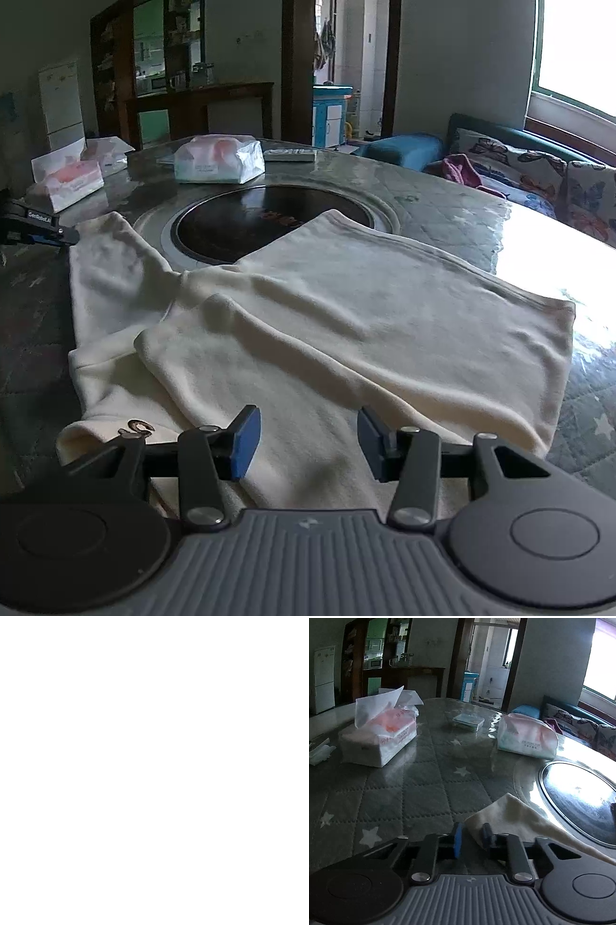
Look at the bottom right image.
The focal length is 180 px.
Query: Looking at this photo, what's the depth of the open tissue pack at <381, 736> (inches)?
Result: 8.3
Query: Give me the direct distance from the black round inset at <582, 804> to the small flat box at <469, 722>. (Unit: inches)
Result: 11.8
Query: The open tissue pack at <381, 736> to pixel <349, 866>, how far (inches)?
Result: 7.3
